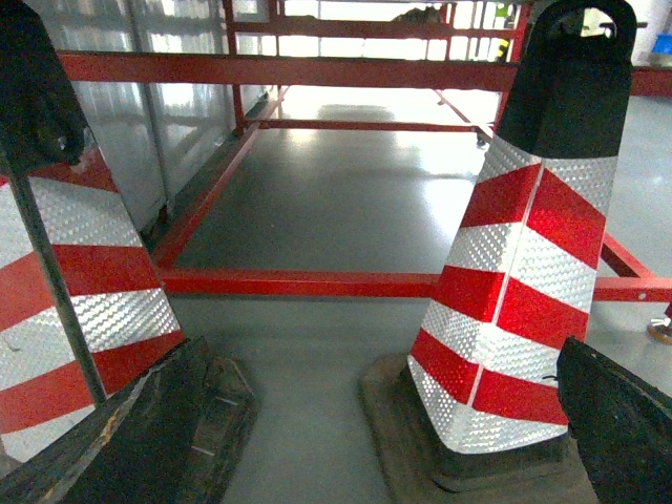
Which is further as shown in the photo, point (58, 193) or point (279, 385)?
point (279, 385)

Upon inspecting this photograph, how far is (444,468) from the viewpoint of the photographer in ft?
1.98

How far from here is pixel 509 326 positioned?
1.638 ft

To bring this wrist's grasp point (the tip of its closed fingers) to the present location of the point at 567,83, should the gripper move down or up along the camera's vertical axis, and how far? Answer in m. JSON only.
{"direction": "up", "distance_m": 0.194}

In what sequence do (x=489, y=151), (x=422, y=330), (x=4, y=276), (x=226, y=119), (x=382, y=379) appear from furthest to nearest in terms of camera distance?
(x=226, y=119) > (x=382, y=379) > (x=422, y=330) > (x=489, y=151) > (x=4, y=276)

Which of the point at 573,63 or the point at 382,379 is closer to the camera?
the point at 573,63

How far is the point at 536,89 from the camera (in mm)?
429

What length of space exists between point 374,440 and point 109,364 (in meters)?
0.42

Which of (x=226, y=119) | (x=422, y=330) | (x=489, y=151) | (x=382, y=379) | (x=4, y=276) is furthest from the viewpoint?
(x=226, y=119)

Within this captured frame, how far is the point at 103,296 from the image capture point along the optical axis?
0.46 m

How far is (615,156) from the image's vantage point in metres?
0.44

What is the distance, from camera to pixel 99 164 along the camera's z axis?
0.45 m

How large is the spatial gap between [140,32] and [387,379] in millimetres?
1065

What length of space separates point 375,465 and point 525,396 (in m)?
0.26

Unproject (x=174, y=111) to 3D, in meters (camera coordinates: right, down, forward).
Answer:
(-0.516, -0.454, 1.277)

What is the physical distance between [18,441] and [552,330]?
0.62 m

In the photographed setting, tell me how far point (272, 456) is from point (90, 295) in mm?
385

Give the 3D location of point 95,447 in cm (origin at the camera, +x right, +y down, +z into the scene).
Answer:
(-4.0, 3.0, 6.7)

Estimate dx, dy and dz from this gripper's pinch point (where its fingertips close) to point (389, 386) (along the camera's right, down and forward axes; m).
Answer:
(0.068, 0.201, 0.658)

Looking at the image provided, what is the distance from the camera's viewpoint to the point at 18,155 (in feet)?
1.17

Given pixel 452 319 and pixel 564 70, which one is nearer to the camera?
pixel 564 70

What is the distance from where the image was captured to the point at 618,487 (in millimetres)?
81

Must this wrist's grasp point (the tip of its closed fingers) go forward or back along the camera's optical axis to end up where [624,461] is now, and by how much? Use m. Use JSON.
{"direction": "back", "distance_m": 0.021}

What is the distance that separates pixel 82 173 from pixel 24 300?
13.5 centimetres

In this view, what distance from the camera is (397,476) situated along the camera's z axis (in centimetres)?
61.8

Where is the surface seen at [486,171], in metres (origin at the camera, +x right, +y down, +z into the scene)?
(0.170, -0.109, 0.513)

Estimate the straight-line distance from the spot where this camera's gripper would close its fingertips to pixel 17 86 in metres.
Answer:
0.42
